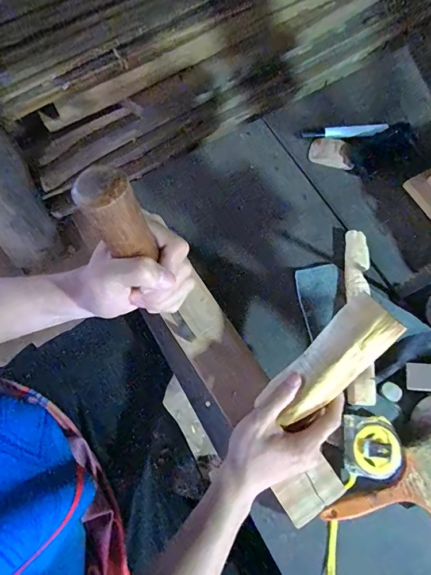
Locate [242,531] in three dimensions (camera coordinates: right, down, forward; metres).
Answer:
(0.042, 0.374, 0.566)

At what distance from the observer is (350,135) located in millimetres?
578

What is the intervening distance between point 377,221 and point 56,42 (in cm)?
109.1

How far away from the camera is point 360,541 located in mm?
468

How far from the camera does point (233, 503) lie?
36.3 cm

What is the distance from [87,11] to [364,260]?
1.175 metres

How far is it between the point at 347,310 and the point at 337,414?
10.8 cm

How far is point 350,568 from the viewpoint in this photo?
453 mm

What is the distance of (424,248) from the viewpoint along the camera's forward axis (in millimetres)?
516

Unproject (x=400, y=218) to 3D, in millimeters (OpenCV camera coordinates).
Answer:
(271, -102, 543)

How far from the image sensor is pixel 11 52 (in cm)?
106.4

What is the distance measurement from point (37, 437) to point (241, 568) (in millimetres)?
385

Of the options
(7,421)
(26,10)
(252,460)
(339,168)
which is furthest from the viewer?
(26,10)

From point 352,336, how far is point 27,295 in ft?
0.996

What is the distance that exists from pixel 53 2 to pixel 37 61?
164 mm

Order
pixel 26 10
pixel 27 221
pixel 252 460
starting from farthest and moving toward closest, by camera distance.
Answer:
1. pixel 27 221
2. pixel 26 10
3. pixel 252 460

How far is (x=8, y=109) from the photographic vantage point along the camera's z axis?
113.2 centimetres

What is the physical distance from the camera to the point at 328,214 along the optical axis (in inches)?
22.46

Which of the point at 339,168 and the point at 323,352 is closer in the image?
the point at 323,352

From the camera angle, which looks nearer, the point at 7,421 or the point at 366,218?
the point at 7,421

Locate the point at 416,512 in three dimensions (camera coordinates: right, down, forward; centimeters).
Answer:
(25.1, 28.1, 46.2)

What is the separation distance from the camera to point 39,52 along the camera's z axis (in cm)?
108.0

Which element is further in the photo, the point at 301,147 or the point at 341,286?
the point at 301,147
